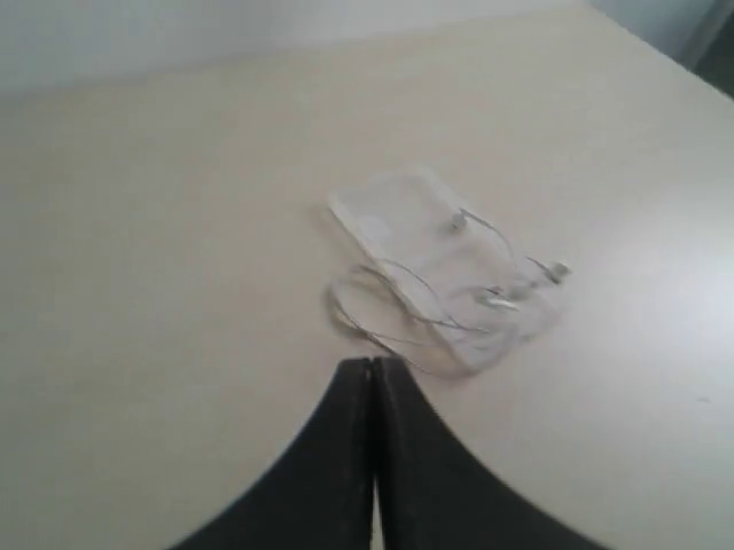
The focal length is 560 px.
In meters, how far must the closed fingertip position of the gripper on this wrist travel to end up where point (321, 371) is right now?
0.278

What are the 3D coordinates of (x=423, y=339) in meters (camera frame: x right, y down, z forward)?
(0.044, 0.068, 0.424)

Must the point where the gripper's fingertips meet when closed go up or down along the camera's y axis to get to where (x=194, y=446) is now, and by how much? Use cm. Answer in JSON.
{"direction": "down", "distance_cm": 8.8}

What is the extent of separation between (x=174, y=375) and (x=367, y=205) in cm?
22.2

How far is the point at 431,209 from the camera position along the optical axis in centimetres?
52.0

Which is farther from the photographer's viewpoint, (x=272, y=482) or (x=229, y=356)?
(x=229, y=356)

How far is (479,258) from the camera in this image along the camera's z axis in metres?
0.490

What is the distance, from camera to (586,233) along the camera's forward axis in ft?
1.783

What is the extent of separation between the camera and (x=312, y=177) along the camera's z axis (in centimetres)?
51.8

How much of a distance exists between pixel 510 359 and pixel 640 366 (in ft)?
0.354

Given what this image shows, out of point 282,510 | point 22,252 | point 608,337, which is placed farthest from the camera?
point 608,337

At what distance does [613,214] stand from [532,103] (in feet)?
0.612

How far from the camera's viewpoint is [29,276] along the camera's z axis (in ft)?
1.296

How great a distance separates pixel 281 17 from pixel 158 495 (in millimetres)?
479

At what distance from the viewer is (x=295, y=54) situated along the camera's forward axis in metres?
0.650

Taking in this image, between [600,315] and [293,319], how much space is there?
0.843 feet

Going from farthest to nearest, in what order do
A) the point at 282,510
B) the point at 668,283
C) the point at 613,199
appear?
the point at 613,199
the point at 668,283
the point at 282,510

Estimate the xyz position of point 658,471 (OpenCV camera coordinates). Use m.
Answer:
(0.200, 0.151, 0.387)

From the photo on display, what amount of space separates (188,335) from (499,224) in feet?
0.965

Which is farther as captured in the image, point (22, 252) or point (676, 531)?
point (22, 252)

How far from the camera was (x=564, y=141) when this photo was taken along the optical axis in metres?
0.642

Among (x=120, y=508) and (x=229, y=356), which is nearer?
(x=120, y=508)

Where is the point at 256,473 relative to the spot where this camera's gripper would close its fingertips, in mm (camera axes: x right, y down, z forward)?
(-67, 103, 220)

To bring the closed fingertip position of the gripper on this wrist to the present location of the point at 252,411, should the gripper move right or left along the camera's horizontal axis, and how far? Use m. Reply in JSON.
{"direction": "left", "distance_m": 0.074}

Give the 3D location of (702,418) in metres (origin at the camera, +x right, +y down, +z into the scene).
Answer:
(0.251, 0.126, 0.423)

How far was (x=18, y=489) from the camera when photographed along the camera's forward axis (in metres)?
0.312

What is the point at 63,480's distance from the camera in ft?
1.046
